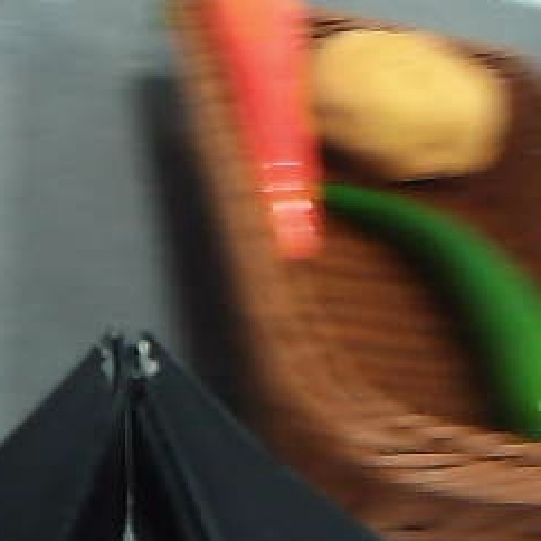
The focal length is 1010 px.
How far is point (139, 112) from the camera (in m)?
0.479
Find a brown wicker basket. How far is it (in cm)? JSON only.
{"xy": [461, 479], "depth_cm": 23.2}
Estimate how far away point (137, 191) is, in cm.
41.6
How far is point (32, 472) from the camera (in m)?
0.092
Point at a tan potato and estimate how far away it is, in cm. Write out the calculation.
Position in the image: (407, 103)
Endpoints: (411, 32), (411, 177)
Apparent size = 177 - 32 = 145 px
True size: about 6.5 cm
Depth = focal length * true size / apparent size = 1010 * 6.5 / 145 = 45.3 cm
